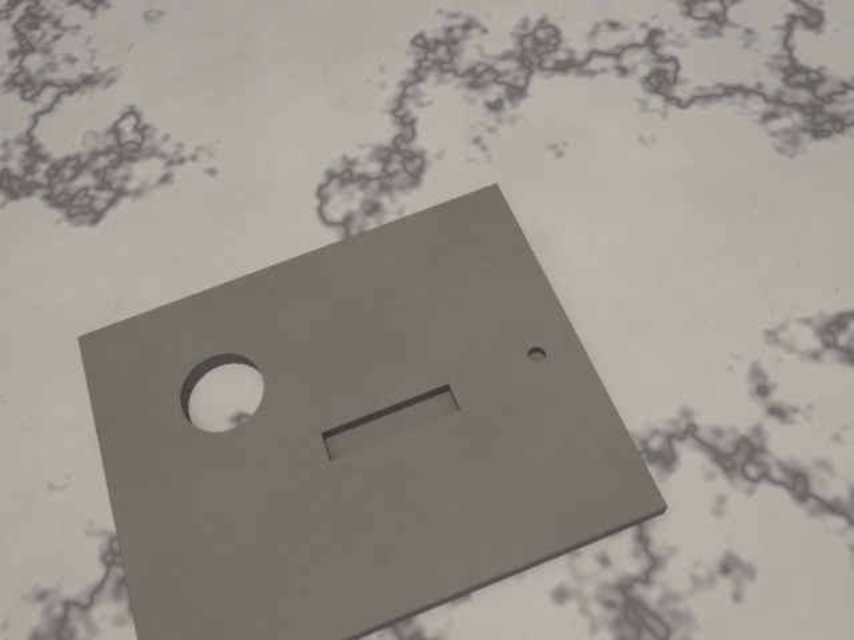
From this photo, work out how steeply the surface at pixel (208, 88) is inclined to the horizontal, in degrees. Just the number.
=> 0
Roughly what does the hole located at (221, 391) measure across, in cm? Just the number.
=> 3
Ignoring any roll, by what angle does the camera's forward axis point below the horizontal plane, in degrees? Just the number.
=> 62
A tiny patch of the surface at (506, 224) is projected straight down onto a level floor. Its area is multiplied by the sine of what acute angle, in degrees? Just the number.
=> 90
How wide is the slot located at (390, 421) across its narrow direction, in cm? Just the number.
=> 1
